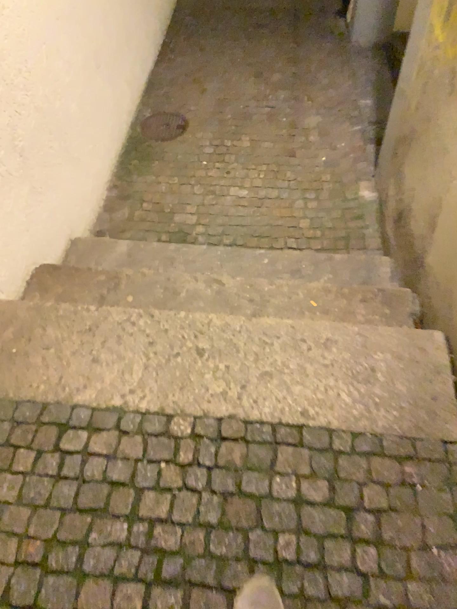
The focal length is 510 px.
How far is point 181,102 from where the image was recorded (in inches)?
131

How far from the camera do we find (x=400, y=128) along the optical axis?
2.08m

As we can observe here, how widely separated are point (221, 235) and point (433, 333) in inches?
48.9

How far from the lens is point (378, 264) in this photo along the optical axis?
2217 millimetres

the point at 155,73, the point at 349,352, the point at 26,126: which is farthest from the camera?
the point at 155,73

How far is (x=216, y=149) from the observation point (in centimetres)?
299

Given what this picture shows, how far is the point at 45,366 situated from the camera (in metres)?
1.44

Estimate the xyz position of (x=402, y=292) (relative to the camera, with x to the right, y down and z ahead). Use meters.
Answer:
(0.63, -0.02, 1.82)

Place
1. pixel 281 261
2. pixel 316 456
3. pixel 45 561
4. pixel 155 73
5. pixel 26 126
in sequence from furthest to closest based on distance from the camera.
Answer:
pixel 155 73 → pixel 281 261 → pixel 26 126 → pixel 316 456 → pixel 45 561

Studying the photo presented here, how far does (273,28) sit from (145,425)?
366cm

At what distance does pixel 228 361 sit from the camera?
144cm

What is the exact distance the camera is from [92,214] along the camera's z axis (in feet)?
8.45

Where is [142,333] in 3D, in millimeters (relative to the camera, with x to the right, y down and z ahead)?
(-253, 104, 1519)

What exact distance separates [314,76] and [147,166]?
1.42 meters

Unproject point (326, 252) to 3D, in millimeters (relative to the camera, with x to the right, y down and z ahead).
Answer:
(458, -214, 2354)

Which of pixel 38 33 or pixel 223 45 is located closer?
pixel 38 33

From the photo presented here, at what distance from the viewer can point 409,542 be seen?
1106mm

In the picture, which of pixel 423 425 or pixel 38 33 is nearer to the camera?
pixel 423 425

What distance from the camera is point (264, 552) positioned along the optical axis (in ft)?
3.58

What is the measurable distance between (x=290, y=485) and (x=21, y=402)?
0.74m

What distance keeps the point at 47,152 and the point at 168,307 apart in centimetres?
81

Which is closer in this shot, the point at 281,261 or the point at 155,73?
the point at 281,261

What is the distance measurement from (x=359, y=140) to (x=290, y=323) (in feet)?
6.09
